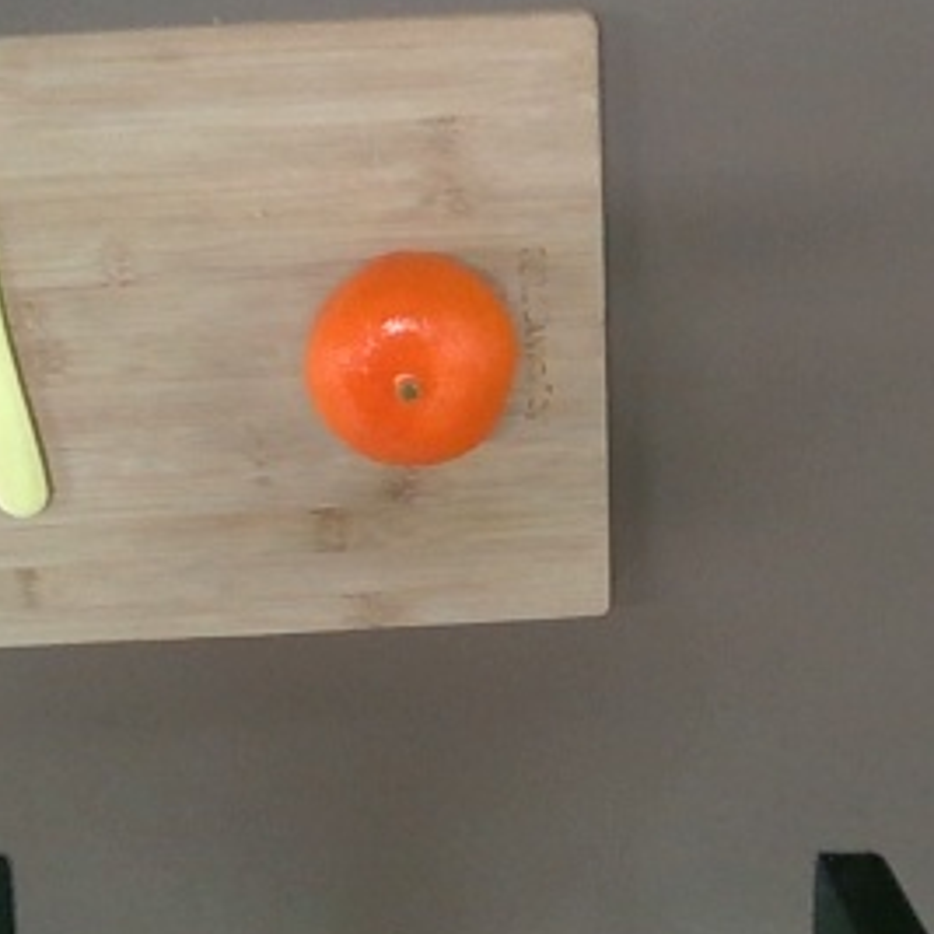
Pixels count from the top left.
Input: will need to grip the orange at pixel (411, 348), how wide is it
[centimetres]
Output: About 7.2 centimetres across.
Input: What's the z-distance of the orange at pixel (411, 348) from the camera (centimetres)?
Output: The camera is 45.6 centimetres from the orange at pixel (411, 348).
